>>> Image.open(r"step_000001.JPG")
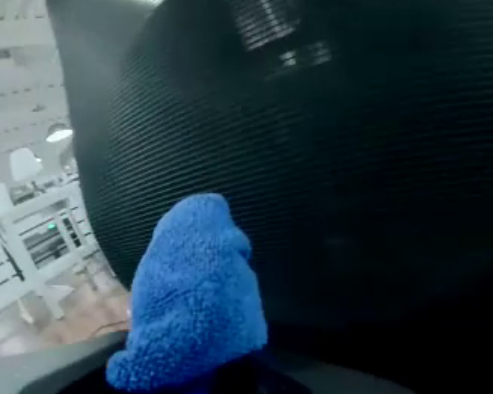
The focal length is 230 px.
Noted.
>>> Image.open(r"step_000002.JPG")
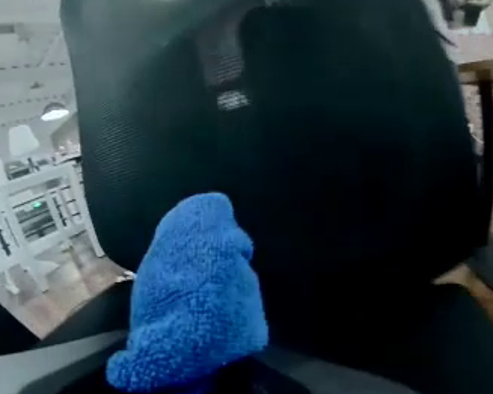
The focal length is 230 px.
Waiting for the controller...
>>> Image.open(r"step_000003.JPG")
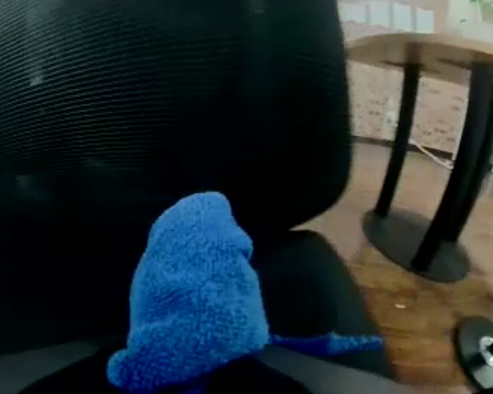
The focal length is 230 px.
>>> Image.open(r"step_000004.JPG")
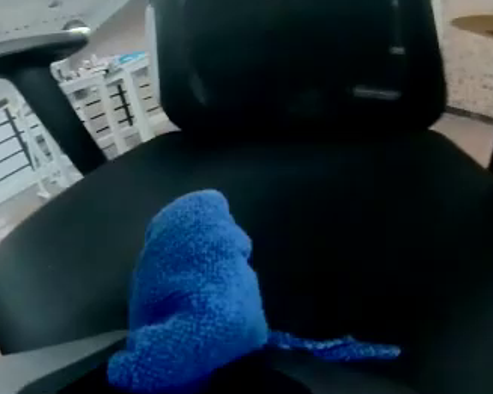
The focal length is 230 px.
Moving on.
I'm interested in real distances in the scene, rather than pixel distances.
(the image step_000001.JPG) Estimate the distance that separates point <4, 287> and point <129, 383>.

Around 2628 millimetres.

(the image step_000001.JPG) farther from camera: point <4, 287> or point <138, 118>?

Point <4, 287>.

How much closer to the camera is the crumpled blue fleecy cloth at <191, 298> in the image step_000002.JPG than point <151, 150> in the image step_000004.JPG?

290 millimetres.

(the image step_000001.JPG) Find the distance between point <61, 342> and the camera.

Around 759 millimetres.

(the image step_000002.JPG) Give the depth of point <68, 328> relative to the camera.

Around 190 millimetres.

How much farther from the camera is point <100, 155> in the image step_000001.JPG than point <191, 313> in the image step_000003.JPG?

104 millimetres.

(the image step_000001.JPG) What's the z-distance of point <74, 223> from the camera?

Around 1894 millimetres.

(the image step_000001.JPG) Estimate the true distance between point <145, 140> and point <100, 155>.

Around 52 millimetres.

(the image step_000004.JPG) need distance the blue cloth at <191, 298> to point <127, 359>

Around 33 millimetres.

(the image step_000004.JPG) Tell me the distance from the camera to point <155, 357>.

Around 61 millimetres.

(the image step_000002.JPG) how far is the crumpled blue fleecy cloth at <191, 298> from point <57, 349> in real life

Around 55 millimetres.

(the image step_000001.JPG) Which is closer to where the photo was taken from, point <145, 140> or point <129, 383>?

Point <129, 383>.

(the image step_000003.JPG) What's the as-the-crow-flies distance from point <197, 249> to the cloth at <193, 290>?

Around 15 millimetres.

